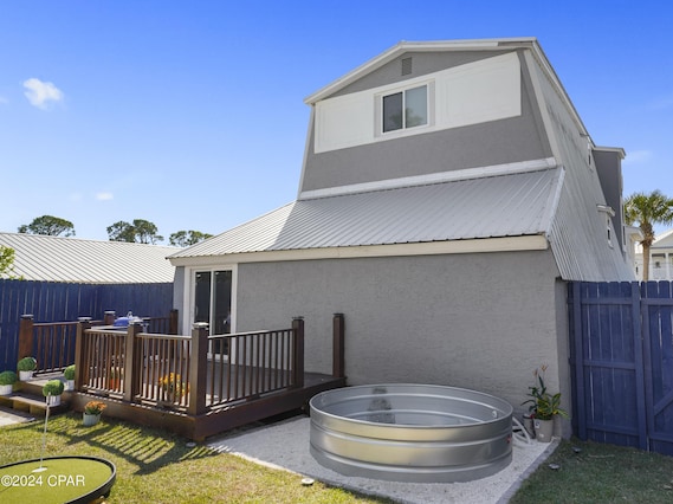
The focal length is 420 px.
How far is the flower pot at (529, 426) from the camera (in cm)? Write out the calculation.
Edge pixels: (528, 413), (531, 437)
Actual size ≈ 34.0 cm
Size in the image = √((531 - 528)² + (437 - 413)²) = 24 px
Distance from the camera = focal length × actual size / size in the image = 420 × 34.0 / 24 = 595.0 cm
